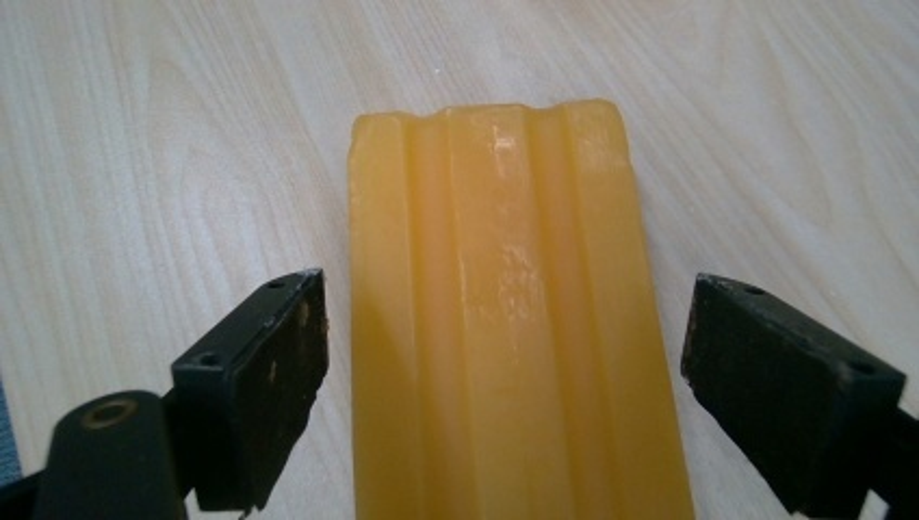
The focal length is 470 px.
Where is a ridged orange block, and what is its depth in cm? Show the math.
Position in the image: (510, 315)
Endpoints: (351, 318), (654, 309)
Size in the image = sqrt((654 - 351)**2 + (318 - 309)**2) = 303 px
Actual size ~ 7.3 cm
Depth = focal length * actual size / size in the image = 470 * 7.3 / 303 = 11.3 cm
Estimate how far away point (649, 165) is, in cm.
15.2
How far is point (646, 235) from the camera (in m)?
0.148
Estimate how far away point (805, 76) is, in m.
0.160
